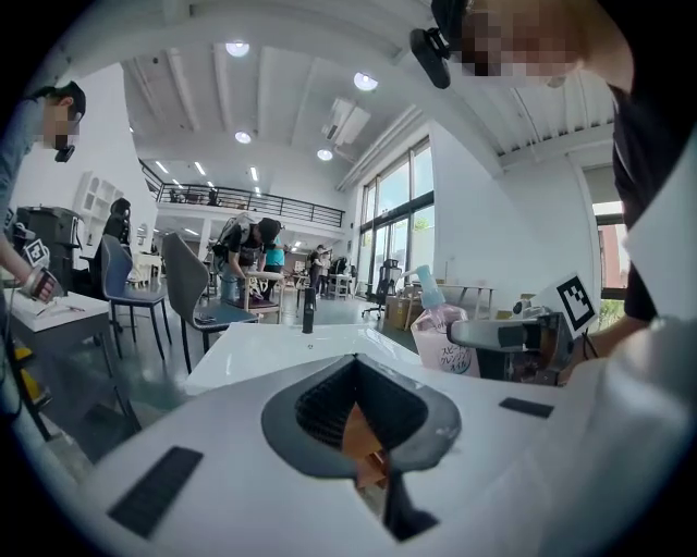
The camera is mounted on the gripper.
1. Give an estimate of the distance between pixel (211, 195) and the bottle near (442, 339). No need to be exact. Spell it out.
seven hundred twenty-one centimetres
2. whats closer to the camera pixel (430, 133) or the bottle near (442, 339)
the bottle near (442, 339)
3. Can you tell how far pixel (375, 126) is from the camera? No need to be exact. Spell it out.
three hundred seventy-eight centimetres
4. Given pixel (234, 268) and pixel (341, 300), return the one closer to the camera.
pixel (234, 268)
5. Does pixel (218, 174) fall at a range of less than 300 centimetres from the camera?
no
